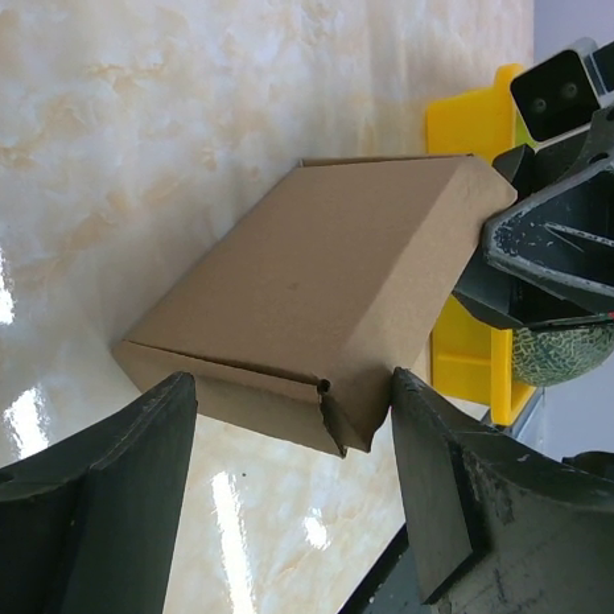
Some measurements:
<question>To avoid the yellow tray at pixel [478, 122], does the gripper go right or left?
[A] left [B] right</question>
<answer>A</answer>
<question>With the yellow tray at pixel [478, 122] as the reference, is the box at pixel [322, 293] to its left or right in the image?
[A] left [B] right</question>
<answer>A</answer>
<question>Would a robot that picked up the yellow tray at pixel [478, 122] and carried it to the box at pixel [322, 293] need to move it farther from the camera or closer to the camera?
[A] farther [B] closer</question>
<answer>B</answer>
